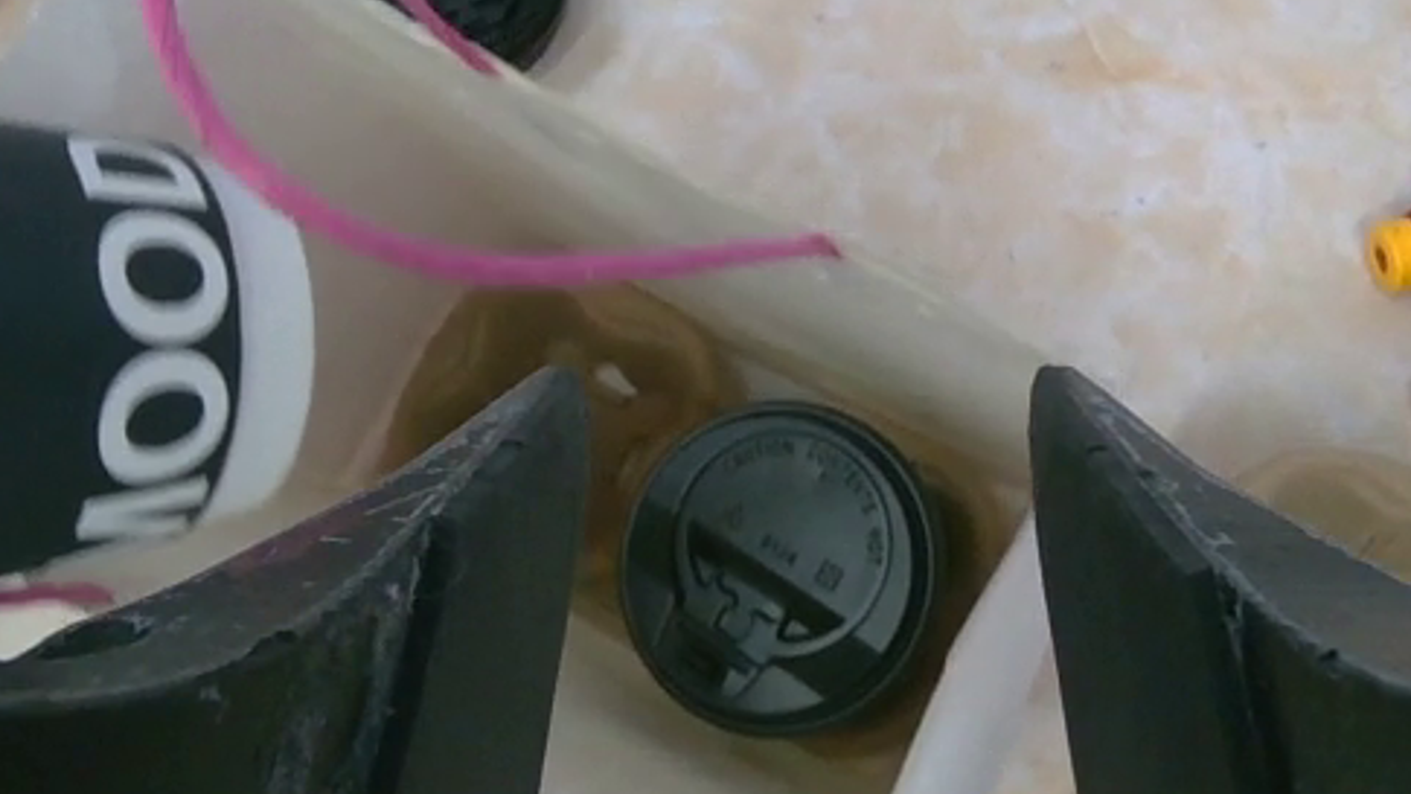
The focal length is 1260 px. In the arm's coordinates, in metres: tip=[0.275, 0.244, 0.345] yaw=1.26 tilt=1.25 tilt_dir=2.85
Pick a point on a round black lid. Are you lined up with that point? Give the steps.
Round black lid: at (784, 556)
Spot straight below the gripper: (861, 572)
Error right in the image: about -0.021 m
Error up in the image: about 0.005 m
Image right, in the arm's axes = (cos(yaw), sin(yaw)) = (cos(1.26), sin(1.26)) = (0.306, 0.952)
Image up, in the arm's axes = (-sin(yaw), cos(yaw)) = (-0.952, 0.306)
Move = error right * image right + error up * image up = -0.021 * (0.306, 0.952) + 0.005 * (-0.952, 0.306) = (-0.011, -0.018) m
Target = tip + move = (0.275, 0.244) + (-0.011, -0.018) = (0.264, 0.226) m
Distance to move = sqrt((-0.011)^2 + (-0.018)^2) = 0.021 m
Lined up (within 0.02 m)? 0.021 >= 0.02, so no
